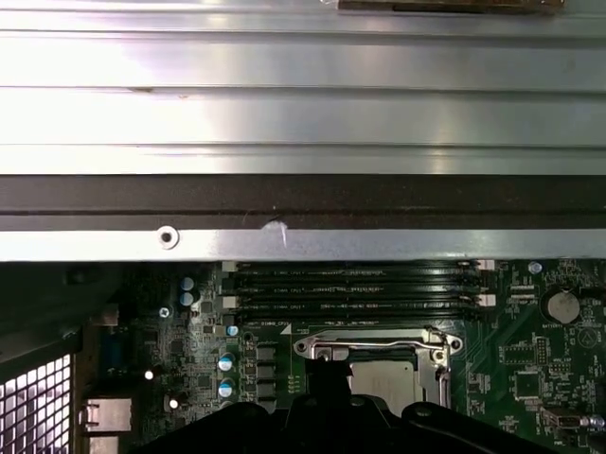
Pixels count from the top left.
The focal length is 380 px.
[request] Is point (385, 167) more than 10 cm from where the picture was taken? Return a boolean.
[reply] True
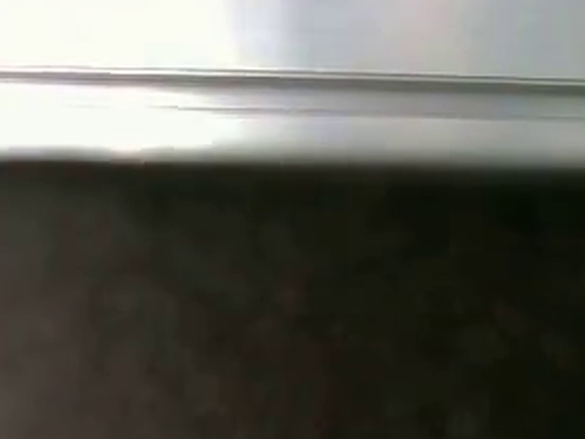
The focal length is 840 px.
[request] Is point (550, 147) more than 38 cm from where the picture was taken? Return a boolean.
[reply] False
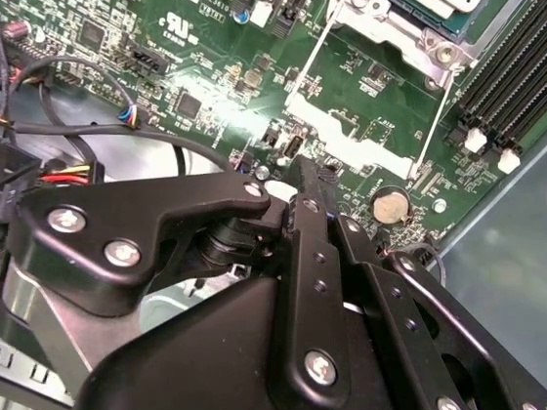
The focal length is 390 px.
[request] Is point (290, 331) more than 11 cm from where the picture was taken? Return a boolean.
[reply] False
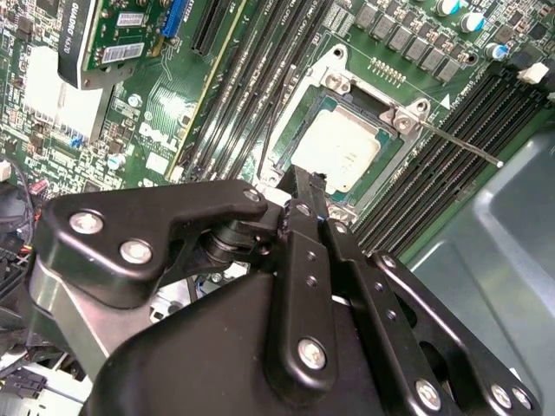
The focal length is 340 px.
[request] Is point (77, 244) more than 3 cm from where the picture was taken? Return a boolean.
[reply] True
